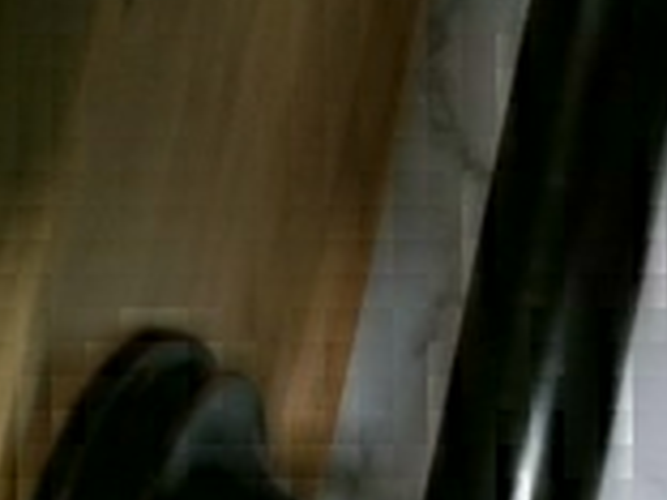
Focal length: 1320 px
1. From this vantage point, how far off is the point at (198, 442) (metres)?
about 0.153 m
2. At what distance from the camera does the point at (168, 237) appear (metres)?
about 0.159 m
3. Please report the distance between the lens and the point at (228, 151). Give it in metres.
about 0.173 m
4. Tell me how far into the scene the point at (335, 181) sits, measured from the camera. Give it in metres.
about 0.223 m
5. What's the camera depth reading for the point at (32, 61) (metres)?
about 0.131 m
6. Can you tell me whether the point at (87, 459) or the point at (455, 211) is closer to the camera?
the point at (87, 459)
